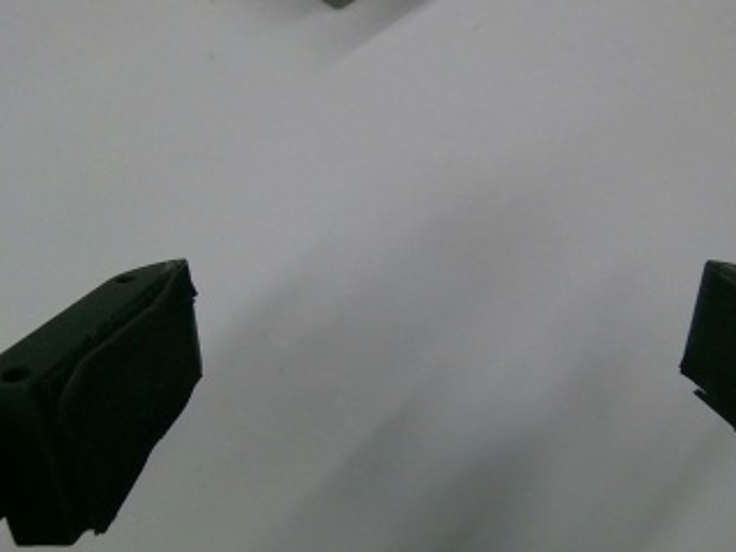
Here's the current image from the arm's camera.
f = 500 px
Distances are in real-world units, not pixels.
How far is the spot at column 580, row 380 away from the spot at column 580, row 88? -> 0.111 m
the spot at column 580, row 380 or the spot at column 583, row 31 nearer to camera -> The spot at column 580, row 380
How far from the camera would you say the spot at column 560, row 58 is? -> 0.187 m
Out of the spot at column 488, row 44 and the spot at column 585, row 208, which one is the farther away? -> The spot at column 488, row 44
